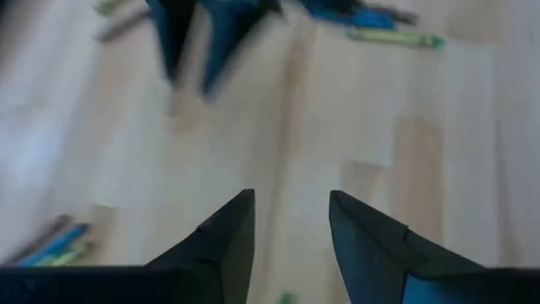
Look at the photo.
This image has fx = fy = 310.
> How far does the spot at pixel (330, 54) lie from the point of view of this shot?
roughly 0.308 meters
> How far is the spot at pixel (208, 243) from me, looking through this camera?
roughly 0.067 meters
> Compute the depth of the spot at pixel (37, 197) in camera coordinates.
roughly 0.289 meters
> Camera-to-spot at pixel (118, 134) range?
roughly 0.301 meters
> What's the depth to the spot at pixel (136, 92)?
roughly 0.313 meters
